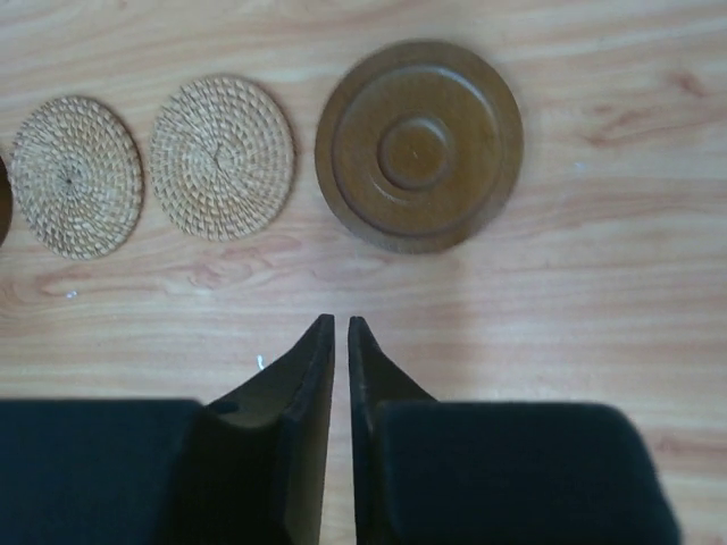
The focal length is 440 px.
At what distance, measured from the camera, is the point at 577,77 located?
0.714ft

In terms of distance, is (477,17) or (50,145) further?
(50,145)

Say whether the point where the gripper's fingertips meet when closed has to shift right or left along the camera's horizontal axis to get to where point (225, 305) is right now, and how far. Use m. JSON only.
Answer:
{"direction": "left", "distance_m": 0.080}

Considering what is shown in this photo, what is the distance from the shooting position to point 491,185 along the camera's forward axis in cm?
22.6

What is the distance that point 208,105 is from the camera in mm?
261

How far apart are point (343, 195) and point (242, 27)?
0.116 m

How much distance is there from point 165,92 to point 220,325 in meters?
0.150

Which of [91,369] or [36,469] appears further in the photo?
[91,369]

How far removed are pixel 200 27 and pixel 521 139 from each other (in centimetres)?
19.7

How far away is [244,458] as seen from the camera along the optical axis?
4.7 centimetres

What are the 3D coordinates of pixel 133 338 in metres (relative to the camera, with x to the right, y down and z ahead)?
(-0.158, 0.048, 0.305)

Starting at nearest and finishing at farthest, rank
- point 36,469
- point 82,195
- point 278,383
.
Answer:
point 36,469, point 278,383, point 82,195

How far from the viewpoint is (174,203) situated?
0.904 feet

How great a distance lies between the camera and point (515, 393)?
0.247 meters

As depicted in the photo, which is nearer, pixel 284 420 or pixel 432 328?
pixel 284 420

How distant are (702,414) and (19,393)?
0.455m

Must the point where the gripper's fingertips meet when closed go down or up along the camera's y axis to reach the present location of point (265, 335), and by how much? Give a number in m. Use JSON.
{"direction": "down", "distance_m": 0.022}

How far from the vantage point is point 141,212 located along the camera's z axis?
0.944 ft

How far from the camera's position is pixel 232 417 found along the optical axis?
0.218 feet

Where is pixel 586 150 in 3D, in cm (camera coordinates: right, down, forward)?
(11.4, -6.0, 22.1)

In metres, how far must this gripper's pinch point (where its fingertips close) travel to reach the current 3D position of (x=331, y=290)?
0.117

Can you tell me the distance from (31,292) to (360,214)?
25.8 centimetres

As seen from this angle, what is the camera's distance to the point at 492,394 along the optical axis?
0.821ft

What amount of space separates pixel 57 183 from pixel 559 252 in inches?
12.59

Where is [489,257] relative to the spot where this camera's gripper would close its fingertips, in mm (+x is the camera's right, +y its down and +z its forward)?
(76, -26, 91)

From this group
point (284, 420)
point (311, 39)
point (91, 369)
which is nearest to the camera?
point (284, 420)

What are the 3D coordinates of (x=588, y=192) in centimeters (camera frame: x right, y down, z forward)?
(11.7, -3.9, 22.4)
